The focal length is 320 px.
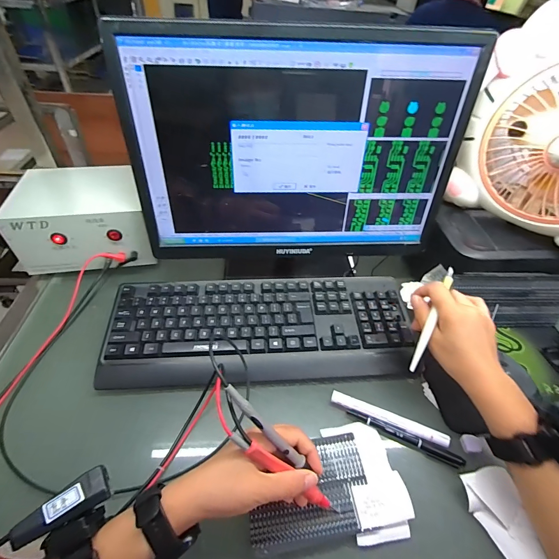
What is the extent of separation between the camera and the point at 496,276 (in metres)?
0.479

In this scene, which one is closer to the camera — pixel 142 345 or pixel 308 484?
pixel 308 484

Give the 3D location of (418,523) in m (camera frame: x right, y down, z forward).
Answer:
(0.144, 0.252, 0.335)

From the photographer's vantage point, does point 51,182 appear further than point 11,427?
Yes

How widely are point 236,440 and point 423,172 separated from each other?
420 mm

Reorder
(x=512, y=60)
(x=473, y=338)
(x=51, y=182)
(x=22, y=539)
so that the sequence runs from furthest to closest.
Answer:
(x=51, y=182), (x=512, y=60), (x=473, y=338), (x=22, y=539)

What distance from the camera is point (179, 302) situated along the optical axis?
1.561 ft

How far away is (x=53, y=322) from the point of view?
1.669 ft

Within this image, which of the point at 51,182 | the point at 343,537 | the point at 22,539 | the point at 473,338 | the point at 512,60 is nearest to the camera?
the point at 22,539

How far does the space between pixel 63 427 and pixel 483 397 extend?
0.490m

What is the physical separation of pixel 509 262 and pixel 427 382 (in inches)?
8.26

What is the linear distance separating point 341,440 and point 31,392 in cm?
39.0

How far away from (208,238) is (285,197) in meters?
0.327

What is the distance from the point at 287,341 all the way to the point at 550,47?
476 millimetres

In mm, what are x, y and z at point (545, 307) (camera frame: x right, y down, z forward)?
(434, 46, 528)

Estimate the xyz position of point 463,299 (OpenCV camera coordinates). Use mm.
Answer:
(231, 25, 407)

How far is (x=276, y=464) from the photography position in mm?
303

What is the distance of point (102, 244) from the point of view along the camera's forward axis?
1.713 ft

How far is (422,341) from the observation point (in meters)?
0.371

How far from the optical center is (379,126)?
42.0 centimetres

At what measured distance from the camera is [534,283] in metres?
0.504

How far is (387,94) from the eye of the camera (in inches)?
15.63

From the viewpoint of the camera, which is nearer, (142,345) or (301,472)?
(301,472)
